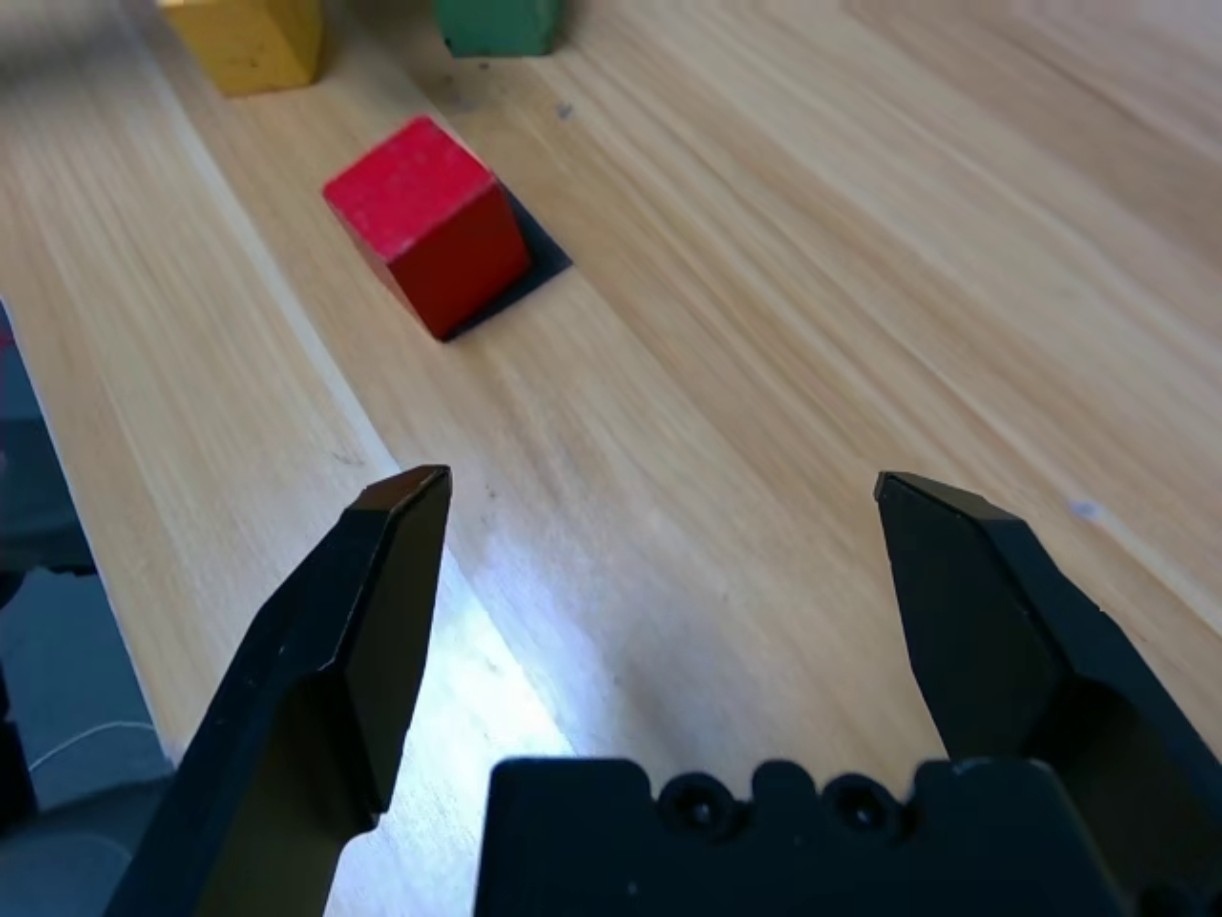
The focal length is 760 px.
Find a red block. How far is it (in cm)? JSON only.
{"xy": [424, 222], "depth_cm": 21.0}
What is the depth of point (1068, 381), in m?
0.21
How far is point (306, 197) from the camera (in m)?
0.28
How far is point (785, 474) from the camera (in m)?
0.21
